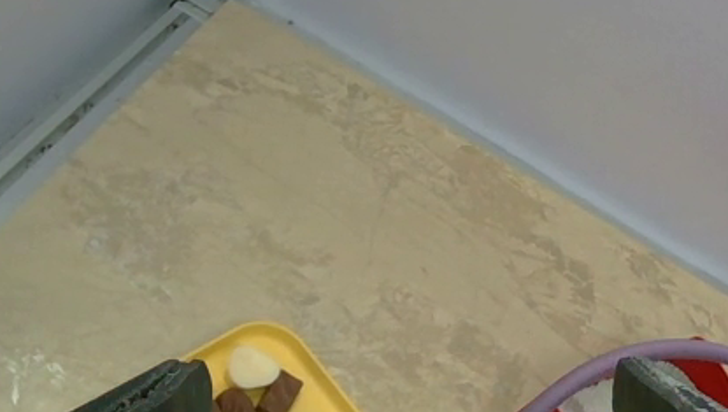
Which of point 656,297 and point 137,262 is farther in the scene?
point 656,297

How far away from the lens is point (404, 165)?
71.2 cm

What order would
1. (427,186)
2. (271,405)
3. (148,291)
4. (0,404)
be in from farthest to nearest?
(427,186), (148,291), (271,405), (0,404)

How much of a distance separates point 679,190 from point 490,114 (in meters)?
0.213

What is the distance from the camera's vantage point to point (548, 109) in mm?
756

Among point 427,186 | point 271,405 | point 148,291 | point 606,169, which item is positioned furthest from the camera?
point 606,169

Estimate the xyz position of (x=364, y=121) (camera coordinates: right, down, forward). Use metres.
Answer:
(0.003, -0.079, 0.731)

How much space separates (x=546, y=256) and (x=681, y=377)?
0.167m

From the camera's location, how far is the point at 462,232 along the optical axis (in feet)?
2.260

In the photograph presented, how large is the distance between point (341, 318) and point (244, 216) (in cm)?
11.2

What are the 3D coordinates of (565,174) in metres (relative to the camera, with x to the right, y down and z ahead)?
(0.217, -0.033, 0.789)

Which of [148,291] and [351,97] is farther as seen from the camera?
[351,97]

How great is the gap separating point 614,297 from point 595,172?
0.466 ft

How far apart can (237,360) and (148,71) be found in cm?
28.7

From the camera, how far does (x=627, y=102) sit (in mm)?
719

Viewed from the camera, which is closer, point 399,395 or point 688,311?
point 399,395

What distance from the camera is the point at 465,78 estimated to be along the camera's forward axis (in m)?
0.766

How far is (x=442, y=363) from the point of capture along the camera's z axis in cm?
59.1

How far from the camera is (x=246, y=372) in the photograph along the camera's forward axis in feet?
1.656

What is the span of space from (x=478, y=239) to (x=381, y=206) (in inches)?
3.77

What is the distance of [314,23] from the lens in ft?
2.565

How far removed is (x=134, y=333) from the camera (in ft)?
1.690

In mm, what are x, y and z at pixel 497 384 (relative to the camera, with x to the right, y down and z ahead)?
(109, 145, 597)
